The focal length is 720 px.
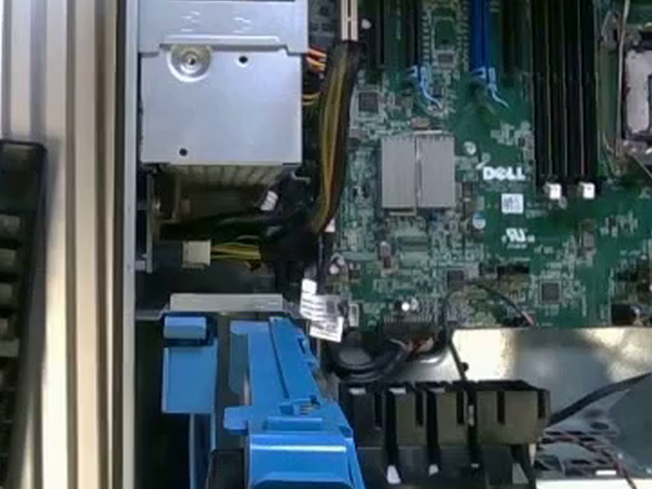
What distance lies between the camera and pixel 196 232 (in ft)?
1.13

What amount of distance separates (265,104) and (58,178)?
204 mm

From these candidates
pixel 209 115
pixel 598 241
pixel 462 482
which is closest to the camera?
pixel 209 115

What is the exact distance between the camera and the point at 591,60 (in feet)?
1.49

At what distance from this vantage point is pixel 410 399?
0.36 metres

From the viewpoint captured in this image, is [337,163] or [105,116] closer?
[337,163]

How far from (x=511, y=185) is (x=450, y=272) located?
66 mm

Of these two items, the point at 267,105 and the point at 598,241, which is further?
the point at 598,241

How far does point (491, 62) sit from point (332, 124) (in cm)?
14.9

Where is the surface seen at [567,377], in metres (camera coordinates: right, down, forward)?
(0.150, 0.083, 0.475)

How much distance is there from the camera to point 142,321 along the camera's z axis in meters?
0.29

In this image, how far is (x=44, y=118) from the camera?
0.42 m

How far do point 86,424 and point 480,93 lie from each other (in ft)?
1.03

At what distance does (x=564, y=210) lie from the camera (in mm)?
456

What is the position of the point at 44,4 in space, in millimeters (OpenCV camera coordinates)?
(-176, -151, 421)

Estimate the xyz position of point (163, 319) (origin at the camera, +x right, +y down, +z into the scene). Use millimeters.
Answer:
(-65, 30, 282)

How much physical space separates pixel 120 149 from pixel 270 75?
0.07 m

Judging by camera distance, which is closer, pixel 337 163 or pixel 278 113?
pixel 278 113

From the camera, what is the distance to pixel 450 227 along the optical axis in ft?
1.46

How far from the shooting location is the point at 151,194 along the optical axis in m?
0.29

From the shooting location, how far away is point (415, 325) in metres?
0.44

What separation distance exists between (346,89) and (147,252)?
128 millimetres

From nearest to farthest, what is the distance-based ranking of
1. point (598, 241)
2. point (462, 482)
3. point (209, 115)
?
1. point (209, 115)
2. point (462, 482)
3. point (598, 241)
